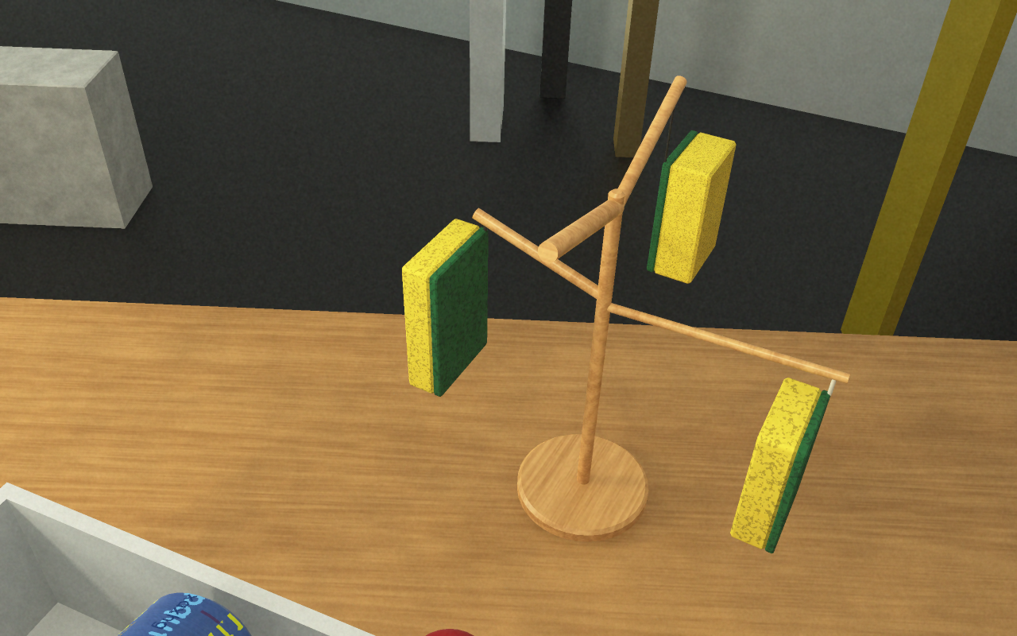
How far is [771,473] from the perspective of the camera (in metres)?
0.57

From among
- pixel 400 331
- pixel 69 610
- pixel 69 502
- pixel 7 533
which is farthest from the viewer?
pixel 400 331

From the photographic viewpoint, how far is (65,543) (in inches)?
23.52

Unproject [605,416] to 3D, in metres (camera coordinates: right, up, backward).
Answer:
(0.090, -0.091, -0.835)

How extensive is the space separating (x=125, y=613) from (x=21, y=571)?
77 millimetres

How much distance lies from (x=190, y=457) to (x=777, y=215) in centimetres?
235.7

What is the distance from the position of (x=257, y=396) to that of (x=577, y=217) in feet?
6.62

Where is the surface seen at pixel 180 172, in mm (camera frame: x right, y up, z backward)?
(-1056, 467, -2919)

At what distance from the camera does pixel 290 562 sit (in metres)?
0.70

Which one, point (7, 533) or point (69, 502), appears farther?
point (69, 502)

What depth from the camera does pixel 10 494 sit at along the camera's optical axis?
23.49 inches

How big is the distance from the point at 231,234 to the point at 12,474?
6.449 feet

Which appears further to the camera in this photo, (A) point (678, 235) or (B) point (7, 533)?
(A) point (678, 235)

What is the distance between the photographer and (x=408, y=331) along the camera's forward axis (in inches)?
25.61

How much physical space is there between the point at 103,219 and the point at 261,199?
17.84 inches

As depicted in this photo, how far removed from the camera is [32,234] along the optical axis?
2627 mm

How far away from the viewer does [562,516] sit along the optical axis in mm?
727

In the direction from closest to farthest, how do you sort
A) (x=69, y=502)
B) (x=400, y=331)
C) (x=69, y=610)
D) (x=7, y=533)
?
(x=7, y=533) → (x=69, y=610) → (x=69, y=502) → (x=400, y=331)

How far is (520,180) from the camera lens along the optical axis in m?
2.94

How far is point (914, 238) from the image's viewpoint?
196.3 cm

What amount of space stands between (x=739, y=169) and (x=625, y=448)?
240.1 centimetres

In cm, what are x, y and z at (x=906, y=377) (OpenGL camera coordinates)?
(39.0, -5.8, -88.8)

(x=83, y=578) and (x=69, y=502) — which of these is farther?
(x=69, y=502)
